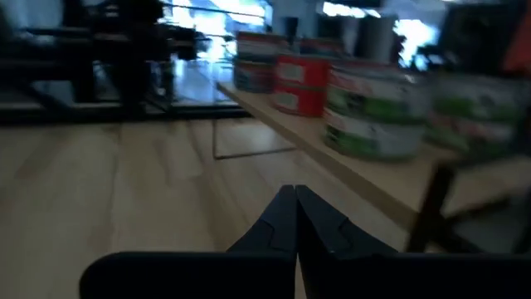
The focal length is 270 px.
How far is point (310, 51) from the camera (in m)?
0.431
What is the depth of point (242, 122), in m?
0.718
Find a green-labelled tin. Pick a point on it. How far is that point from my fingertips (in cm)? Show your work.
Where the fingertips would meet: at (293, 196), depth ≈ 10.9 cm
Green-labelled tin: at (382, 94), depth ≈ 19.4 cm
Ahead = object depth - fingertip depth = 19.4 - 10.9 = 8.5 cm
Right of the fingertips ≈ 7.3 cm
Down from the fingertips ≈ -5.9 cm
Straight-line distance = √(ahead² + right² + down²) = √(8.5² + 7.3² + (-5.9)²) = 12.7 cm
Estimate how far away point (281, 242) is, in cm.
6.1
